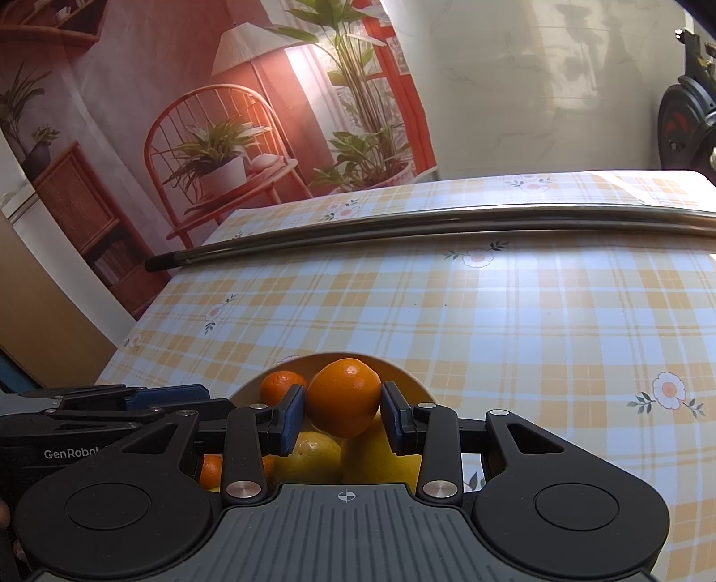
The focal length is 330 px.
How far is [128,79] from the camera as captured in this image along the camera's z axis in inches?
23.71

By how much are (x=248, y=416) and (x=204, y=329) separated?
33.6cm

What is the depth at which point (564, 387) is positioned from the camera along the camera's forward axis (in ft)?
0.616

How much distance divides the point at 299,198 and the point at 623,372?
99.6 cm

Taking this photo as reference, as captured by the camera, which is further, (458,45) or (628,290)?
(458,45)

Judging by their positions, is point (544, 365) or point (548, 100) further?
point (548, 100)

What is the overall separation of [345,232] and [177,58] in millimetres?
792

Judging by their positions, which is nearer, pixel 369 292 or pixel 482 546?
pixel 482 546

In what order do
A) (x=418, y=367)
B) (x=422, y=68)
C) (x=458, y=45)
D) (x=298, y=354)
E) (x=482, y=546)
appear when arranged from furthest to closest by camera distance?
1. (x=422, y=68)
2. (x=458, y=45)
3. (x=298, y=354)
4. (x=418, y=367)
5. (x=482, y=546)

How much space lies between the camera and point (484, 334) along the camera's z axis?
0.246 meters

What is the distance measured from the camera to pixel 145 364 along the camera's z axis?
395 mm

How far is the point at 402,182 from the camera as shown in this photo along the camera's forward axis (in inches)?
43.38

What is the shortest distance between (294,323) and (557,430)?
0.258 meters

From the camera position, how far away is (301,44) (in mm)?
740

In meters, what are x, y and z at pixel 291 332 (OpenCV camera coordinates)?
(-0.051, 0.018, 0.332)

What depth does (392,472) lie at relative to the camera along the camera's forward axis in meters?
0.133

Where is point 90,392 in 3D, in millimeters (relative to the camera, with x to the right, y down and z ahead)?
(-170, 53, 175)

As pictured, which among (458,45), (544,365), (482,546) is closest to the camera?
(482,546)

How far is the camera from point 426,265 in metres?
0.328

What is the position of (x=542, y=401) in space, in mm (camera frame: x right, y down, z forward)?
(133, 58, 189)

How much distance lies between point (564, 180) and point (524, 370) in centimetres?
30.5

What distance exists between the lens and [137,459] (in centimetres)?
6.0

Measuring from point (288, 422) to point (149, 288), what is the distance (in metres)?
1.062
